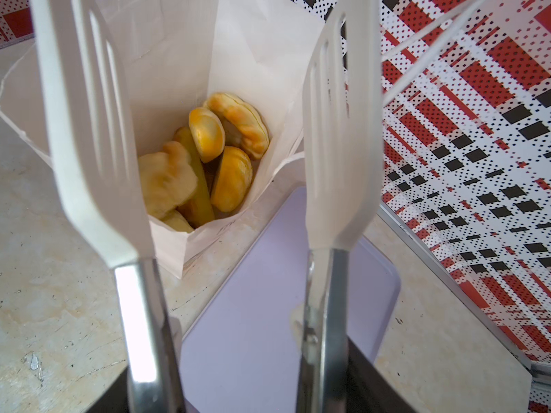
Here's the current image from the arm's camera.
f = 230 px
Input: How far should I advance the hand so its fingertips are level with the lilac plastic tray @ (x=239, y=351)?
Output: Approximately 5.9 in
